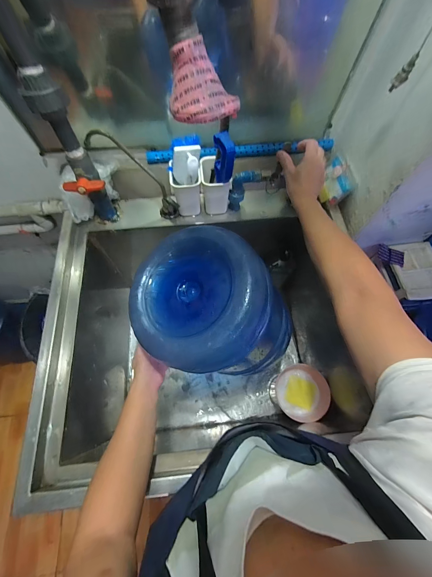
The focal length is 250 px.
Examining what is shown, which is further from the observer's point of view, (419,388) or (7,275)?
(7,275)

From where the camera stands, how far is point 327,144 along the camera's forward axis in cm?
65.1

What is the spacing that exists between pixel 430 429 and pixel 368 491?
0.071m

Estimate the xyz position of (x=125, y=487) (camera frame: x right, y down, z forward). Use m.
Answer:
(-0.126, 0.278, 0.344)

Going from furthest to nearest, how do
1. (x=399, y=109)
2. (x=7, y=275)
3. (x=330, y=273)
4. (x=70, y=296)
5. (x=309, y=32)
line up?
1. (x=7, y=275)
2. (x=309, y=32)
3. (x=70, y=296)
4. (x=399, y=109)
5. (x=330, y=273)

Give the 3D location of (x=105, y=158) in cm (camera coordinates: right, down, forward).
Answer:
(-29.0, -34.0, 64.3)

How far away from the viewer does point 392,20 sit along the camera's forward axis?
441mm

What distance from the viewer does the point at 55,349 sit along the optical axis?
51.2 centimetres

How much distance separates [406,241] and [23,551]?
1879 mm

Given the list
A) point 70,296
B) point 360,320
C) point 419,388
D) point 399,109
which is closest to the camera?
point 419,388

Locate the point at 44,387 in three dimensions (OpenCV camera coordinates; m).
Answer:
(-0.327, 0.187, 0.469)

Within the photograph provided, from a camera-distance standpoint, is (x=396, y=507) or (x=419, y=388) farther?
(x=419, y=388)

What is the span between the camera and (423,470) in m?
0.186

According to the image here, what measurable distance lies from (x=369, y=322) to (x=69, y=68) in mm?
721

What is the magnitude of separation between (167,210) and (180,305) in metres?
0.334

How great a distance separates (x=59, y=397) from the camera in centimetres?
48.5

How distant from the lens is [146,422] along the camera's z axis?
41.6 cm

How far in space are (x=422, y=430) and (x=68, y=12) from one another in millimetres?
1346

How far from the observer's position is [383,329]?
12.11 inches

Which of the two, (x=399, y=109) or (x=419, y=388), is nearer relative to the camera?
(x=419, y=388)

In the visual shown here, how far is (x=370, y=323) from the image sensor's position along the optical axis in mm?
321

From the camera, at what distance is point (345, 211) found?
641 mm

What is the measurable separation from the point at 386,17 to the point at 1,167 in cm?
91.5
